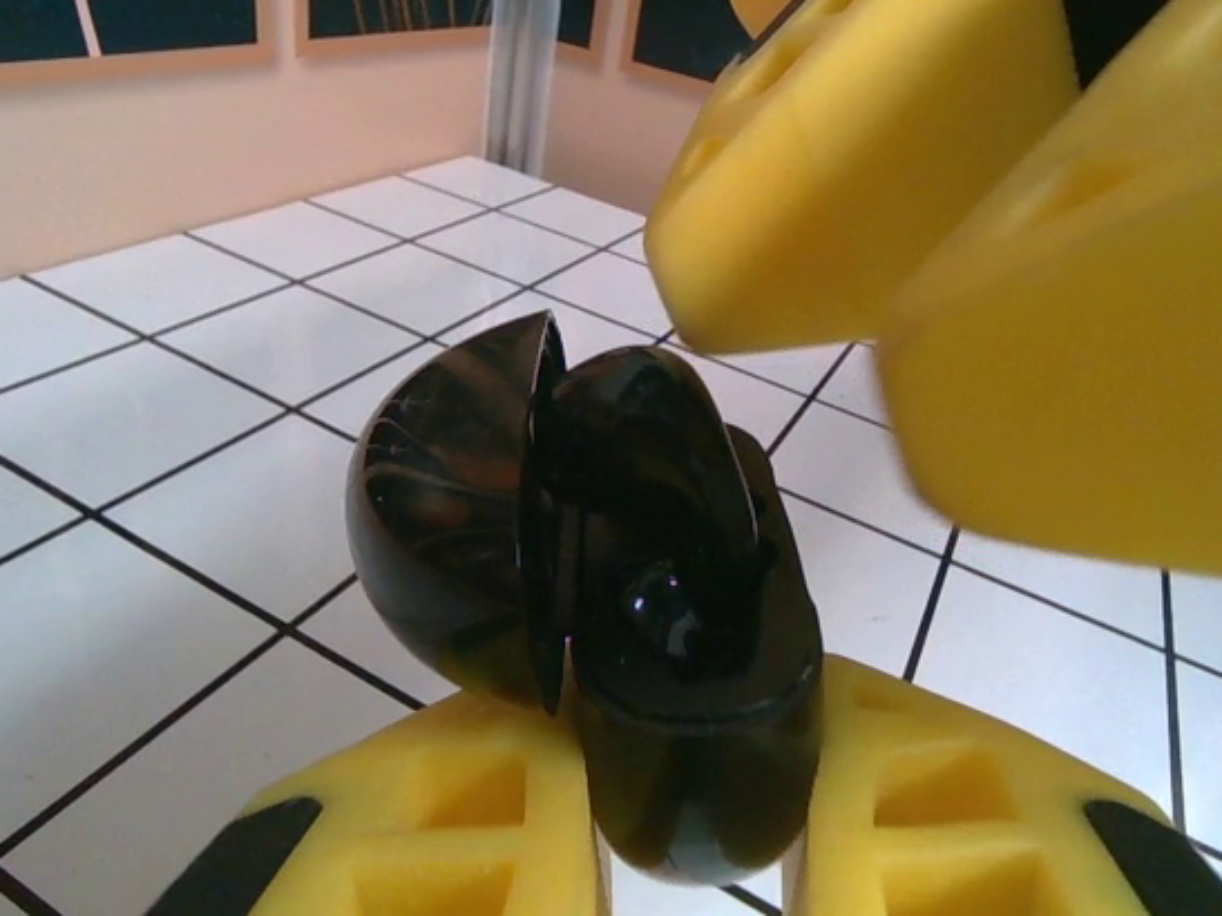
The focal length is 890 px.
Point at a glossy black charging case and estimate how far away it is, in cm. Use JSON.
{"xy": [550, 512], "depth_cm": 7.2}
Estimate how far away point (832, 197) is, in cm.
9.4
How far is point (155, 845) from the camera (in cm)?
23.7
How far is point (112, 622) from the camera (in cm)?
29.7
